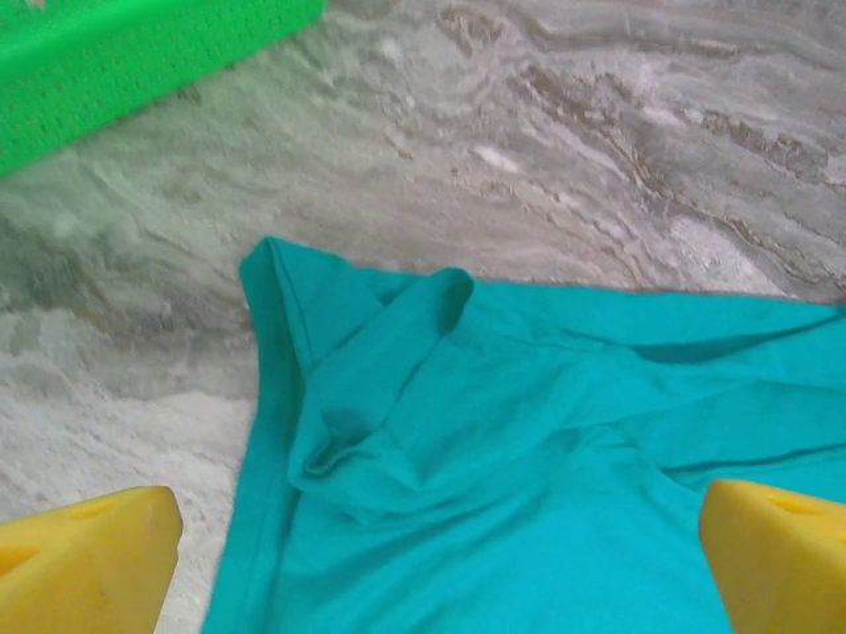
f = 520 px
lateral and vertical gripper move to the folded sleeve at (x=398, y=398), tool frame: 19mm left, then 78mm down
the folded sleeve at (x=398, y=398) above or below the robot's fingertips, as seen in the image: above
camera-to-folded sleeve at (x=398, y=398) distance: 262mm
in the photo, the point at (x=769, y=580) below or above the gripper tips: below
